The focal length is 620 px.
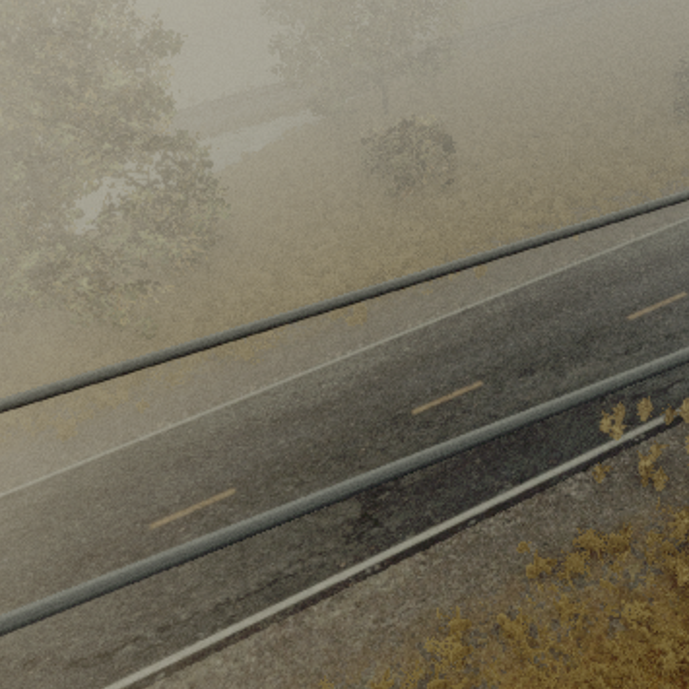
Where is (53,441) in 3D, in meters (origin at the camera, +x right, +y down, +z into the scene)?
(-8.97, 2.98, 20.75)

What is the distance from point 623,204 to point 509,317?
860 centimetres

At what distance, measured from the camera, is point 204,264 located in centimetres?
2752

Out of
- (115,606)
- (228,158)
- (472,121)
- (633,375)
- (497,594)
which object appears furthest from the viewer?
(228,158)

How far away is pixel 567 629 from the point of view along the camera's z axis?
12.4 metres

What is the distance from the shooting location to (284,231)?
93.0 ft

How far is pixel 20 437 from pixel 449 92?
3053 centimetres

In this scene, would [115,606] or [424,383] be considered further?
[424,383]

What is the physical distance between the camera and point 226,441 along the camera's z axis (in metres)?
18.5

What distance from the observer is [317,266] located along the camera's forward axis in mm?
24760

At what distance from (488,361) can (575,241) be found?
7.61 metres

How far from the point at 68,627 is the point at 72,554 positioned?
2033 mm

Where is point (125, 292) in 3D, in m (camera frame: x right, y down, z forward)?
(-7.13, -1.79, 21.45)

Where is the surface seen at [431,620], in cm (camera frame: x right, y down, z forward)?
(191, 580, 1326)

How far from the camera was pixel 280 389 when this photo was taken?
781 inches

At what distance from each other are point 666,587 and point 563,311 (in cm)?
921

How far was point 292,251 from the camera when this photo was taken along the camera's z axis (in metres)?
27.1

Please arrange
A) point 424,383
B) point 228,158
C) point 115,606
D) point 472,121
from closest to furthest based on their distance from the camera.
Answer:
point 115,606, point 424,383, point 472,121, point 228,158

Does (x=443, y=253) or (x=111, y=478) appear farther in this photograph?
(x=443, y=253)

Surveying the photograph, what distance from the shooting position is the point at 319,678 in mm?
12997

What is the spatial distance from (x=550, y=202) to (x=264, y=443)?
50.9 ft

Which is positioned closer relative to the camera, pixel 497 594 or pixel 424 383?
pixel 497 594

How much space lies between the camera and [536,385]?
17.2 meters
